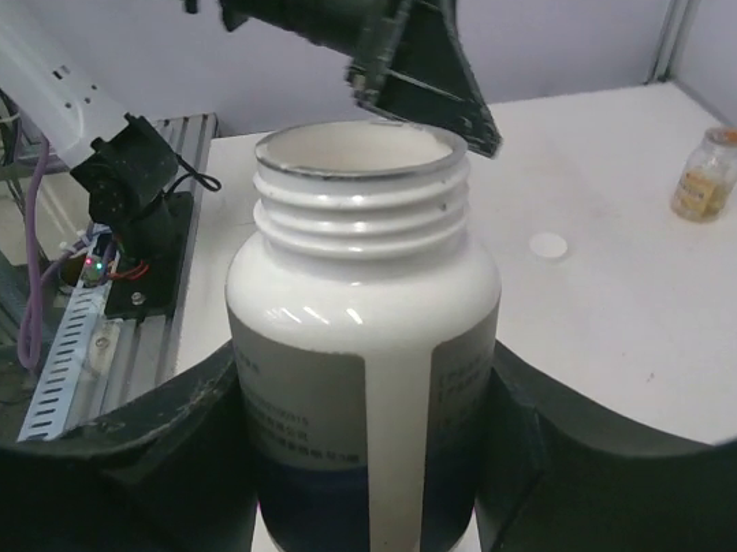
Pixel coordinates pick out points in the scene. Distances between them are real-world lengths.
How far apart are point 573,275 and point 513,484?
48.4cm

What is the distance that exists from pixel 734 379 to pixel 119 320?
56.5 centimetres

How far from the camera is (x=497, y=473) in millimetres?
97

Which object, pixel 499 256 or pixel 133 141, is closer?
pixel 133 141

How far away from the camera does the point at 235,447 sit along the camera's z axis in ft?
0.332

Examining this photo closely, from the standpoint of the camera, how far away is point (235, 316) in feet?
0.295

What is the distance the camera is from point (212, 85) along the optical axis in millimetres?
802

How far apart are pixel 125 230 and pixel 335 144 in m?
0.509

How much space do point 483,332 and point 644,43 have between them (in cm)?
94.1

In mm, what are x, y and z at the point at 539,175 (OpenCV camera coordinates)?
(212, -125, 657)

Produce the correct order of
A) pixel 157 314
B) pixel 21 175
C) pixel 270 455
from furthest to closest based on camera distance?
pixel 21 175 → pixel 157 314 → pixel 270 455

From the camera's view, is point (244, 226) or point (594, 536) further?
point (244, 226)

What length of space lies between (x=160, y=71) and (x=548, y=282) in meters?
0.628

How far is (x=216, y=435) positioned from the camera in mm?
90

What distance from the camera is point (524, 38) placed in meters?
0.811

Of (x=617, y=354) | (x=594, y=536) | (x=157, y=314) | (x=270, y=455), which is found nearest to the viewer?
(x=594, y=536)

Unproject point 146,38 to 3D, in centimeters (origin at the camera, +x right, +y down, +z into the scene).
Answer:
(-31.3, -33.6, 74.4)

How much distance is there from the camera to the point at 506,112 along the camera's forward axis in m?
0.769

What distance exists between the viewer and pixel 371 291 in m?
0.080

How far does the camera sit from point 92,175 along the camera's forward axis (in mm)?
493

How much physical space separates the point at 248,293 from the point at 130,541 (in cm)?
3.8

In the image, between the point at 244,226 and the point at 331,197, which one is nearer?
the point at 331,197

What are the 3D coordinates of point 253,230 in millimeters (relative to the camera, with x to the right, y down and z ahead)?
(-133, -53, 616)
